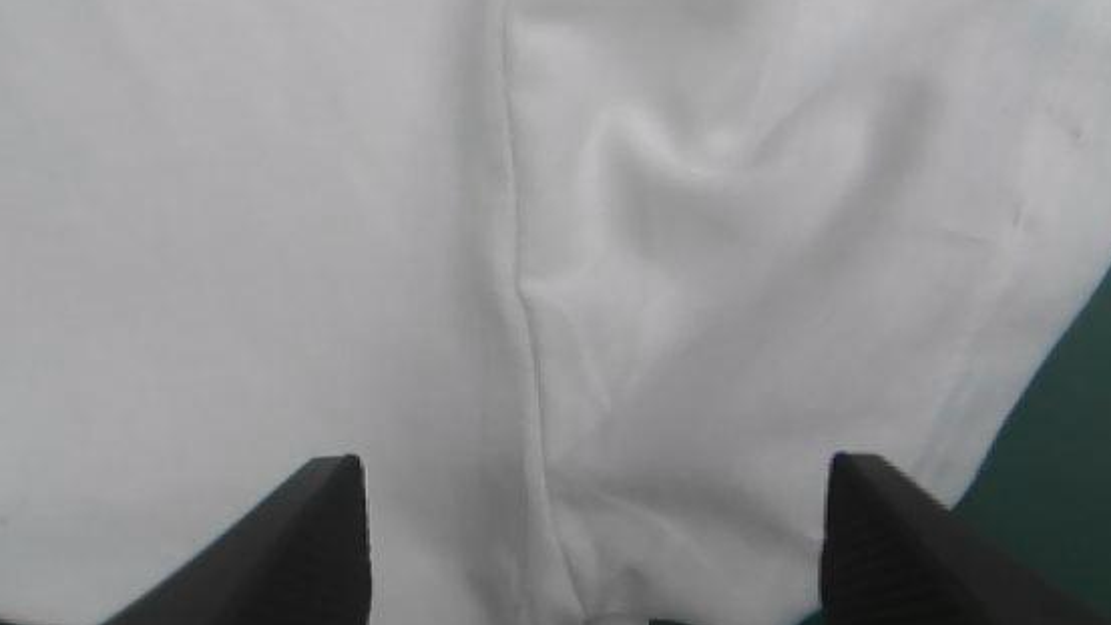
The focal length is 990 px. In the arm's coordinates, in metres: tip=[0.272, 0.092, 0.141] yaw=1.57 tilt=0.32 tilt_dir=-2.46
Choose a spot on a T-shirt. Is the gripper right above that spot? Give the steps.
T-shirt: at (593, 179)
Spot straight below the gripper: (654, 398)
Error right in the picture ≈ -0.012 m
Error up in the picture ≈ 0.041 m
Picture right, in the arm's axes = (cos(yaw), sin(yaw)) = (cos(1.57), sin(1.57)) = (0.001, 1.000)
Picture up, in the arm's axes = (-sin(yaw), cos(yaw)) = (-1.000, 0.001)
Move = error right × picture right + error up × picture up = -0.012 × (0.001, 1.000) + 0.041 × (-1.000, 0.001) = (-0.041, -0.012) m
New position = tip + move = (0.272, 0.092) + (-0.041, -0.012) = (0.231, 0.080) m
Length of the move = √((-0.041)² + (-0.012)²) = 0.043 m
Lined up (within 0.02 m)? 0.043 ≥ 0.02, so no
